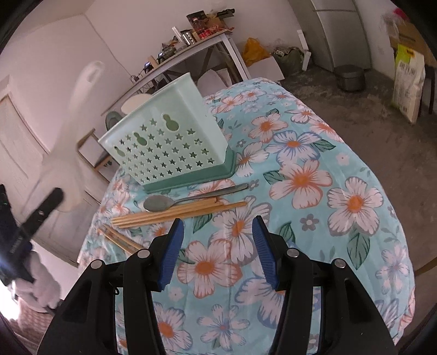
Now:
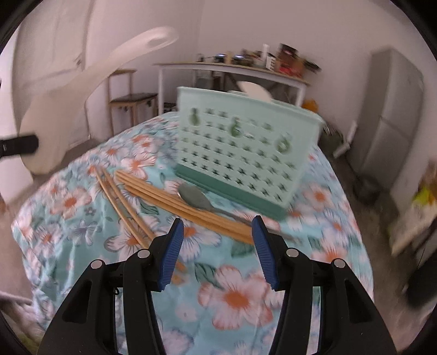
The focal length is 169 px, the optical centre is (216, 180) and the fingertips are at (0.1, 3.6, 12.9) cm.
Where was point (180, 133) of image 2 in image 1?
[125, 166]
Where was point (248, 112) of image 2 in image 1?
[136, 123]
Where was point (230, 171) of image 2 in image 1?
[167, 167]
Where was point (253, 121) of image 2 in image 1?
[143, 126]
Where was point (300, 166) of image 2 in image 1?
[197, 126]
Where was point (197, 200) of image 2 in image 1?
[161, 203]
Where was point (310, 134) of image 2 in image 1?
[179, 99]
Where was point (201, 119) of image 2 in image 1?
[123, 150]
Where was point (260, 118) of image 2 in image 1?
[145, 119]
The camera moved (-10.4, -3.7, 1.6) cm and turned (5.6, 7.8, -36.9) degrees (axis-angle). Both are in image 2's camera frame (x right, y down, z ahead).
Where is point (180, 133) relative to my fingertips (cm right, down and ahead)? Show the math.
Match in image 1: (125, 166)
Lens distortion: too large to triangulate
Depth: about 23.6 cm
Right of the camera: about -5.3 cm
Down from the camera: about -6.9 cm
From the fingertips = (right, down, depth) - fingertips = (-5.3, -6.9, 23.6) - (0.1, 3.6, 12.9) = (-5.4, -10.5, 10.7) cm
Between the fingers? no
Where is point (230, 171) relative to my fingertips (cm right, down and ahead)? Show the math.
Match in image 1: (167, 167)
Lens distortion: small
Corrected for the turn = (167, 167) rotated by (-5.6, -7.8, 36.9) degrees = (157, 147)
Disparity in x = 157 - 230 = -73 px
Pixels from centre = 157 - 216 = -59 px
Depth = (focal length * move right - pixels from centre * move ahead) / disparity = (169 * (-10.4) - (-59) * 1.6) / (-73) = (-1757.6 - (-94.4)) / (-73) = -1663.2 / (-73) = 22.8 cm
Right of the camera = (x - centre x) * depth / focal length = (230 - 216) * 22.8 / 169 = 1.9 cm
Down from the camera = (y - centre y) * depth / focal length = (171 - 180) * 22.8 / 169 = -1.2 cm
From the fingertips = (right, down, depth) - fingertips = (1.9, -1.2, 22.8) - (0.1, 3.6, 12.9) = (1.8, -4.8, 9.9) cm
Between the fingers? no
